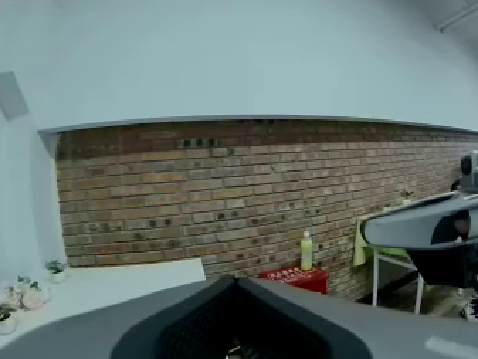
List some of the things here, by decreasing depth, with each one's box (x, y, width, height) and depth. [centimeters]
1. yellow-green cloth: [352, 213, 56, 54], 133.8 cm
2. yellow bottle: [301, 231, 12, 40], 116.2 cm
3. red box: [258, 267, 71, 28], 105.4 cm
4. small potted plant: [45, 260, 22, 24], 62.3 cm

